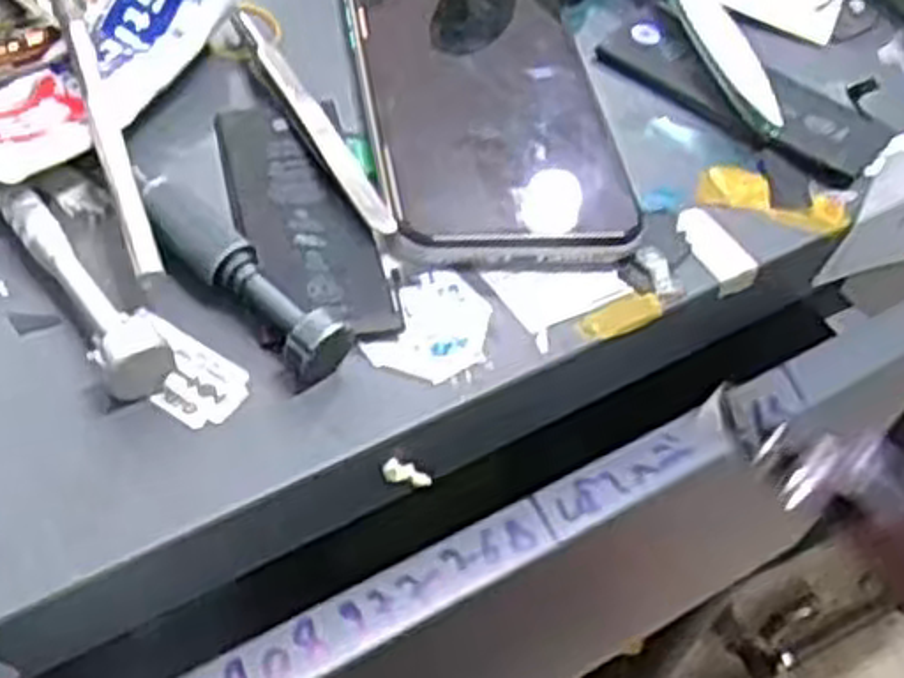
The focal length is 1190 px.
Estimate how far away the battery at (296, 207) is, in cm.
34.4
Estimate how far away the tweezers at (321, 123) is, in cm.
36.4
